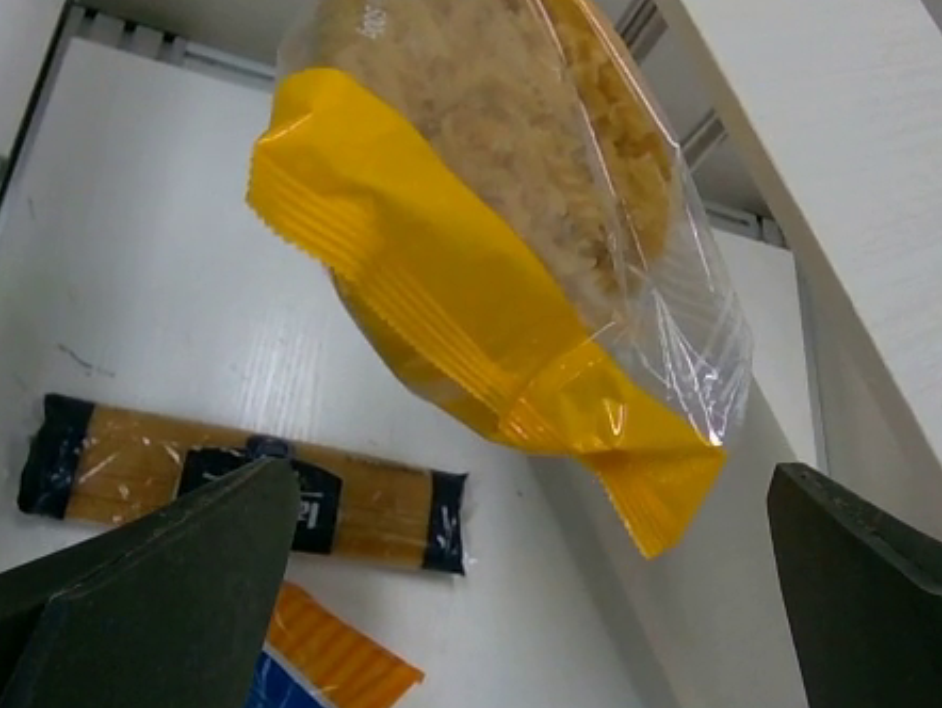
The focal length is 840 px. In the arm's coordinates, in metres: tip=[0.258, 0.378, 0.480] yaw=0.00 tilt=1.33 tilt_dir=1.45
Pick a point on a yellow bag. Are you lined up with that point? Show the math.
Yellow bag: at (465, 148)
Where the gripper would land if lowered vertically: (232, 675)
Error right in the image: about -0.009 m, after correcting for the viewing angle (in raw pixels, the point is right of the landing spot)
Error up in the image: about 0.089 m
Image right, in the arm's axes = (cos(yaw), sin(yaw)) = (cos(0.00), sin(0.00)) = (1.000, 0.000)
Image up, in the arm's axes = (-sin(yaw), cos(yaw)) = (0.000, 1.000)
Move = error right * image right + error up * image up = -0.009 * (1.000, 0.000) + 0.089 * (0.000, 1.000) = (-0.009, 0.089) m
New position = tip + move = (0.258, 0.378) + (-0.009, 0.089) = (0.249, 0.467) m
Length of the move = sqrt((-0.009)^2 + 0.089^2) = 0.089 m
Lined up (within 0.02 m)? 0.089 >= 0.02, so no
